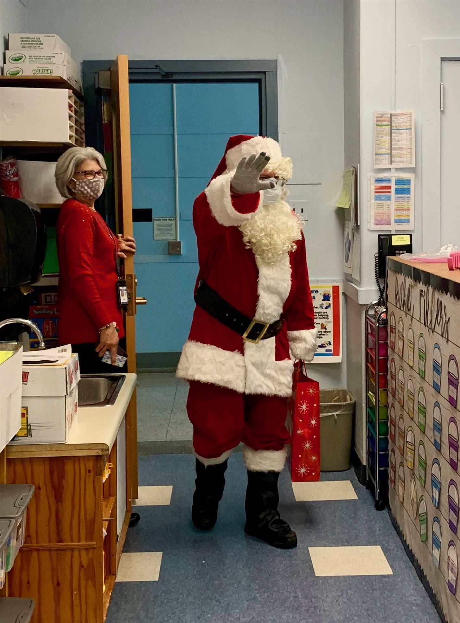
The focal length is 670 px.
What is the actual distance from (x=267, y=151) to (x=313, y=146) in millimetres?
991

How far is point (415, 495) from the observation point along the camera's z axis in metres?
2.24

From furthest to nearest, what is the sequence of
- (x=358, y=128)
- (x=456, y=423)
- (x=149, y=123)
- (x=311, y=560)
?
(x=149, y=123), (x=358, y=128), (x=311, y=560), (x=456, y=423)

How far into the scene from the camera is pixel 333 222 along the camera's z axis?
11.0 ft

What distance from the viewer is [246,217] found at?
7.01ft

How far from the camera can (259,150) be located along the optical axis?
234cm

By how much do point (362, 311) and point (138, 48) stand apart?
1.69m

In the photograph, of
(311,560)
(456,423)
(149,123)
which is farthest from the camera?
(149,123)

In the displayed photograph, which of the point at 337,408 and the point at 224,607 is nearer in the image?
the point at 224,607

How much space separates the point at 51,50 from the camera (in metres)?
2.91

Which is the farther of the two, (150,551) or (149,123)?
(149,123)

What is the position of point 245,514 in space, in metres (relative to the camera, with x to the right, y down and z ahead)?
(0.06, 0.84, 2.77)

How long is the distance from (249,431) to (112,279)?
2.68ft

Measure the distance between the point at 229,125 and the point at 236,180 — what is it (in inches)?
119

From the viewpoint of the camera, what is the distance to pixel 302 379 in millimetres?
2623

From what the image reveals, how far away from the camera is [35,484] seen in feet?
5.73

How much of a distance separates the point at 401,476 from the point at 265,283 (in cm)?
88

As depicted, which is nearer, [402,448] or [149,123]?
[402,448]

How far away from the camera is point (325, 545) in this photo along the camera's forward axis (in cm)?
247

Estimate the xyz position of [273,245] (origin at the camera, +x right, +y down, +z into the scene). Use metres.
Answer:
(0.15, -0.23, 2.34)

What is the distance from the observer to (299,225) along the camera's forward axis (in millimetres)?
2479

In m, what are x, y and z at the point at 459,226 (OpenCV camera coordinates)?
(1.01, -0.37, 2.94)

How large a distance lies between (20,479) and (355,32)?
2349mm
